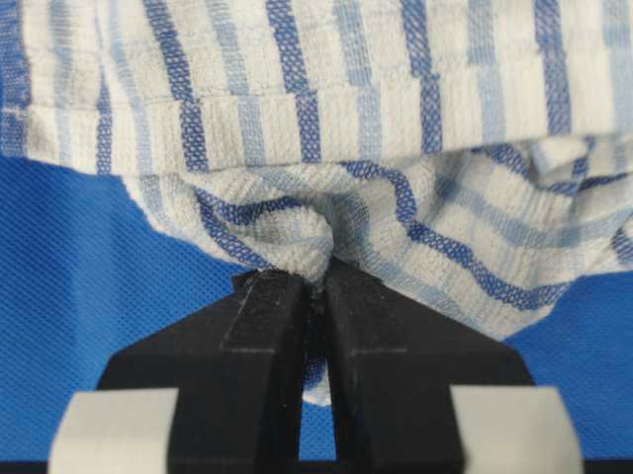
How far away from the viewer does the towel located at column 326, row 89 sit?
approximately 146 mm
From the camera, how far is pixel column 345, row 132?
approximately 148 mm
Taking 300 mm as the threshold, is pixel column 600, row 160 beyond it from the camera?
no
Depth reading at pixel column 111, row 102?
approximately 150 mm
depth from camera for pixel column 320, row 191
approximately 153 mm
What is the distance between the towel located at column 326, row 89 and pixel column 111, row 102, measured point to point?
approximately 50 mm
